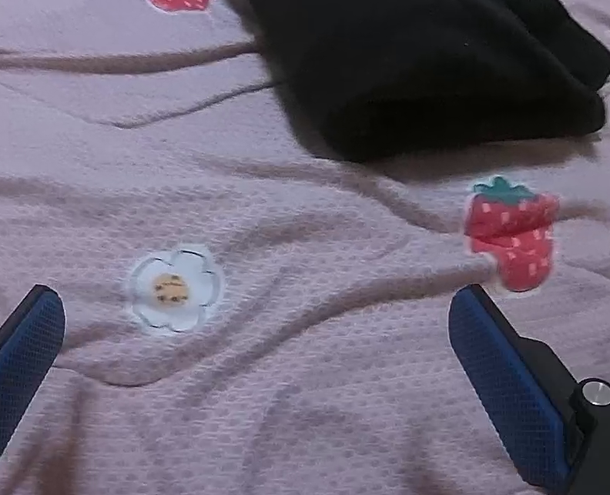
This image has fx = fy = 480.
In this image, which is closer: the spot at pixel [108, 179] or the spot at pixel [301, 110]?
spot at pixel [108, 179]
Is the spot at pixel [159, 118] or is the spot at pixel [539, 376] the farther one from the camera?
spot at pixel [159, 118]
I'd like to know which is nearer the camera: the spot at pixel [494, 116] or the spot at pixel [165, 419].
spot at pixel [165, 419]
